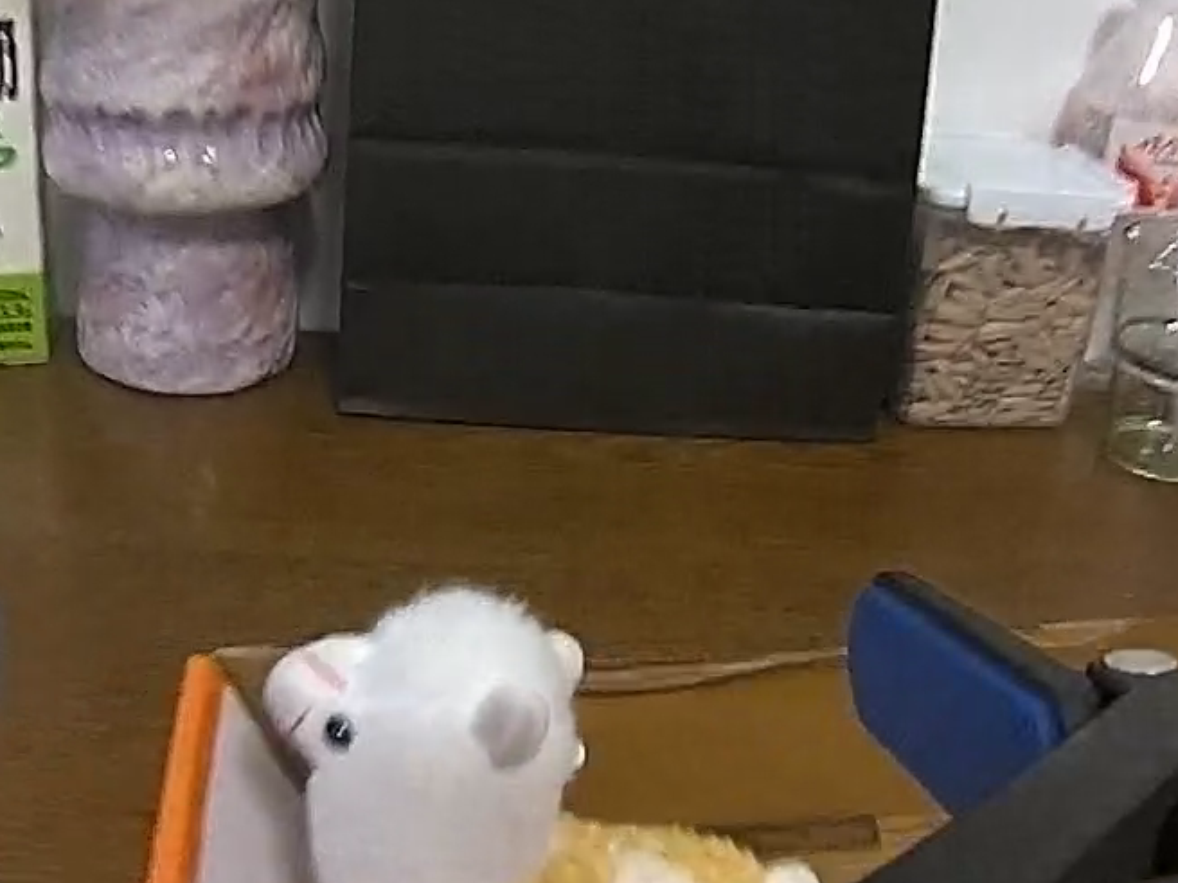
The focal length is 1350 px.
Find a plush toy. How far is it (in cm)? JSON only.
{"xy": [430, 727], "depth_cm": 24.9}
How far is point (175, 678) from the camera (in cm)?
43.1
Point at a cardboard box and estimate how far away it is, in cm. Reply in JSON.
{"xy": [750, 750], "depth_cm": 34.7}
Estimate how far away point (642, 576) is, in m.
0.504
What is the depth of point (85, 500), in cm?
53.5
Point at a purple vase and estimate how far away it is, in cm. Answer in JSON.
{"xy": [180, 60], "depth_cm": 56.4}
